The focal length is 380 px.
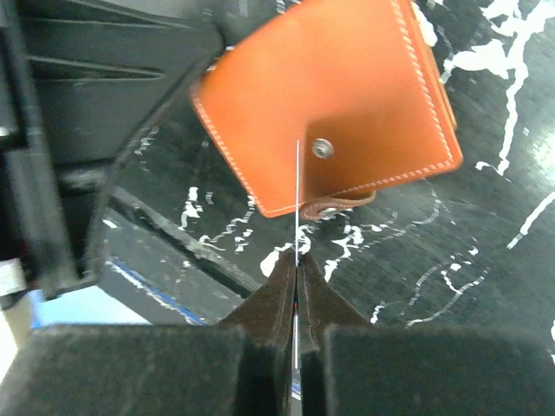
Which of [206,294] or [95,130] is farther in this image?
[206,294]

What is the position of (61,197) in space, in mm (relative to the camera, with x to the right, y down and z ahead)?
(-72, -4, 130)

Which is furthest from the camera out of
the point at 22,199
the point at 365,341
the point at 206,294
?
the point at 206,294

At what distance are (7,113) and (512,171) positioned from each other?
18.0 centimetres

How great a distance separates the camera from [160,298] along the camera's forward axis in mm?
338

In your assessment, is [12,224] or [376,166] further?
[376,166]

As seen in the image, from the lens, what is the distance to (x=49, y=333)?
1.38 inches

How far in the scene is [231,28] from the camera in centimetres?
17.4

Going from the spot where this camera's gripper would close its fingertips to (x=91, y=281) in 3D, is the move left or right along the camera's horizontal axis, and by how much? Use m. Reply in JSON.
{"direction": "left", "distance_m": 0.069}

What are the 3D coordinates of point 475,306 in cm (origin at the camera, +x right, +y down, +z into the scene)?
(10.6, 5.3, 19.4)

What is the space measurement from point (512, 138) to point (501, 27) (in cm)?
4.2

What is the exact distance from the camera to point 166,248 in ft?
0.992

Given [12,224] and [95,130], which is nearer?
[12,224]

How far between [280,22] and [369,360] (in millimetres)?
145

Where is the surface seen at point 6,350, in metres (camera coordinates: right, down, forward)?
(-0.083, 0.044, 0.119)

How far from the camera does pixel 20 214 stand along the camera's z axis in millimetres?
119

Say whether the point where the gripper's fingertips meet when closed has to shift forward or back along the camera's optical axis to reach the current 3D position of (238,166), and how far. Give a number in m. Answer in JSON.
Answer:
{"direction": "forward", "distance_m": 0.040}

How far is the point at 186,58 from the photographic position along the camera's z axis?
0.530 ft

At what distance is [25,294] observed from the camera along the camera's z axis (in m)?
0.124

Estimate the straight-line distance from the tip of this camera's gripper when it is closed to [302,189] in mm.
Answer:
44

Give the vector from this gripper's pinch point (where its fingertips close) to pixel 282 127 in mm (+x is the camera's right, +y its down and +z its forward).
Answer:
(-5, -56, 20)

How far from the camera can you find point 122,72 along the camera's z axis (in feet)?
0.484

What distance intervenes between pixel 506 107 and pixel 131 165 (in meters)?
0.223

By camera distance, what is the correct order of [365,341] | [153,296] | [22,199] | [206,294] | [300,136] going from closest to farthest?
[365,341] < [22,199] < [300,136] < [206,294] < [153,296]

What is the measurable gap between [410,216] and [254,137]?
0.280ft

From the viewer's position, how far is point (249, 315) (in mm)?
84

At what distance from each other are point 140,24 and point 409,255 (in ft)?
0.538
